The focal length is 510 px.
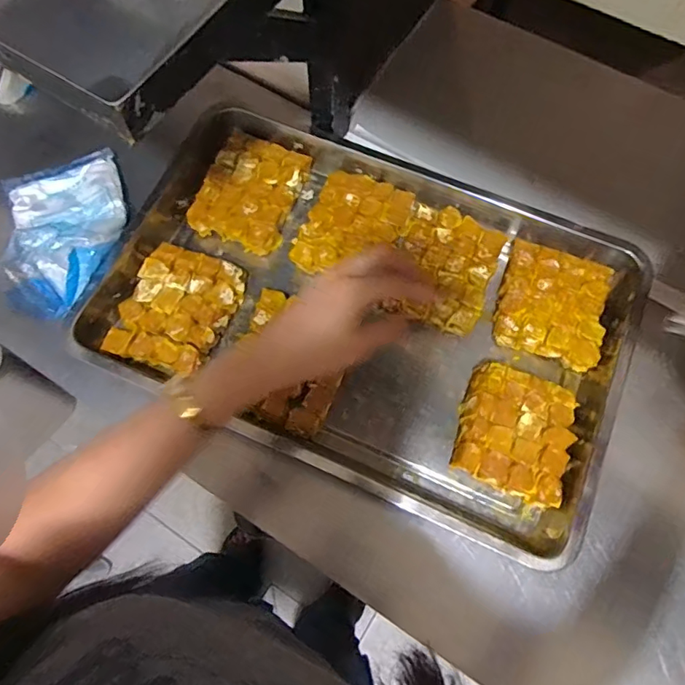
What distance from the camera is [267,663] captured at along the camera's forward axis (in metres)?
0.249

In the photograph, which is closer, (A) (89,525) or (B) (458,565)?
(A) (89,525)

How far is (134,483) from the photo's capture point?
348mm

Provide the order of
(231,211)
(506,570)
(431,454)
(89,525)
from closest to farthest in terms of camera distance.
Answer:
(89,525)
(506,570)
(431,454)
(231,211)

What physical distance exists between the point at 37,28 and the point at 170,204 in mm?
233

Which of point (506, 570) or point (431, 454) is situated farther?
point (431, 454)

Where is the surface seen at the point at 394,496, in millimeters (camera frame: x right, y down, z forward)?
(54, 159, 528)

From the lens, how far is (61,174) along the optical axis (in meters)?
0.661

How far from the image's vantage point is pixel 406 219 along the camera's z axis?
628 mm

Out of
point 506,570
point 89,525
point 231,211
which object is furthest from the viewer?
point 231,211

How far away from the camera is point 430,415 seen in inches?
23.06

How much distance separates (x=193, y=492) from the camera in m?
1.210

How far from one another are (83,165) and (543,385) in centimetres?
63.3

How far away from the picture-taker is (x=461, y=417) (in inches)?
22.22

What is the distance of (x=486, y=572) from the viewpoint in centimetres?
52.7

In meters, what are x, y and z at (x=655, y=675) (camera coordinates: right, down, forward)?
(0.300, 0.319, 0.491)

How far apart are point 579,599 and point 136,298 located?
0.572 meters

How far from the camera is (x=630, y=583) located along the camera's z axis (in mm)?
521

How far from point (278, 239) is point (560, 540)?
456 mm

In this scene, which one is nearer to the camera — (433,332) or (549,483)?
(549,483)

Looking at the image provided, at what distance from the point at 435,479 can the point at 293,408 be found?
17.6 centimetres

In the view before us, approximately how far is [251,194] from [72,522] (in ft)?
1.417

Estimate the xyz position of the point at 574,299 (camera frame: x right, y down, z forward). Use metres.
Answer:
(0.267, -0.050, 0.588)
